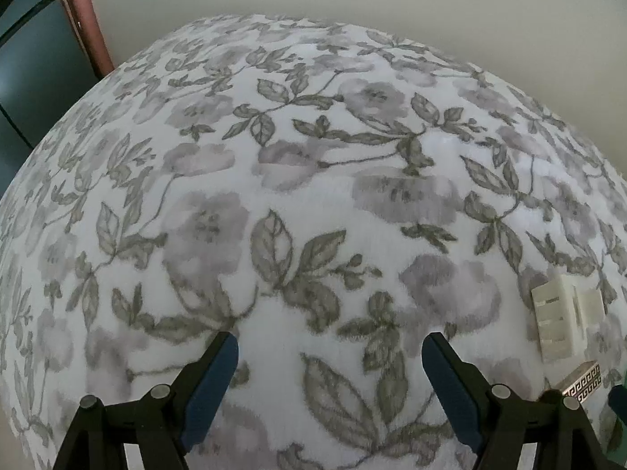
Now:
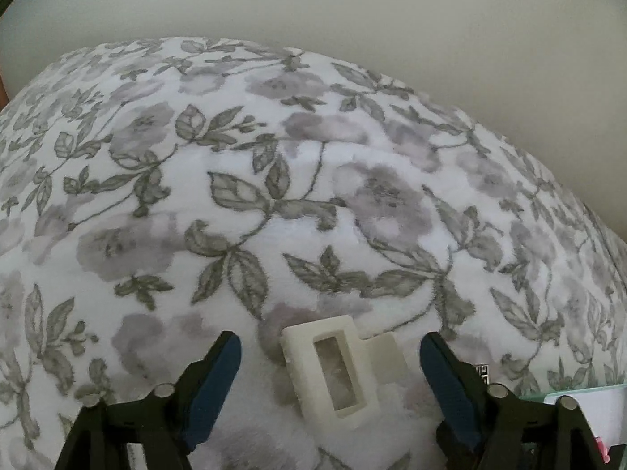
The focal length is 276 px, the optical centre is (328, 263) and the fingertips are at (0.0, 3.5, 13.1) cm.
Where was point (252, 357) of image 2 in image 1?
[515, 301]
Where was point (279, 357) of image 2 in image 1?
[529, 304]
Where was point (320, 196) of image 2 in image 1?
[538, 196]
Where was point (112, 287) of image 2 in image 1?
[397, 228]
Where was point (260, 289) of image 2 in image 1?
[518, 253]
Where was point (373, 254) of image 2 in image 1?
[568, 243]
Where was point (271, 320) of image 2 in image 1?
[524, 276]
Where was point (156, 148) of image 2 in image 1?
[403, 122]
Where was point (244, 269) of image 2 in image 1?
[509, 236]
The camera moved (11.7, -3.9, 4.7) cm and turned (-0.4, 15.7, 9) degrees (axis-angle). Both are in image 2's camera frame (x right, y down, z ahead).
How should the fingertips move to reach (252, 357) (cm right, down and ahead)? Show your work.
Match in image 1: (515, 301)
Lens distortion: too large to triangulate
Depth ≈ 12.8 cm
Right of the camera ≈ -3.8 cm
Down from the camera ≈ 4.7 cm
Offset = (right, down, depth) - fingertips = (-3.8, 4.7, 12.8) - (0.0, 3.5, 13.1) = (-3.8, 1.2, -0.3) cm
Is that point where the fingertips would close? maybe
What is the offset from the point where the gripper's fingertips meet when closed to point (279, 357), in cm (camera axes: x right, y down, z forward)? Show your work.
Match in image 1: (529, 304)
Lens distortion: too large to triangulate
Depth ≈ 13.1 cm
Right of the camera ≈ -2.5 cm
Down from the camera ≈ 4.7 cm
Offset = (right, down, depth) - fingertips = (-2.5, 4.7, 13.1) - (0.0, 3.5, 13.1) = (-2.5, 1.2, 0.0) cm
Is that point where the fingertips would close? maybe
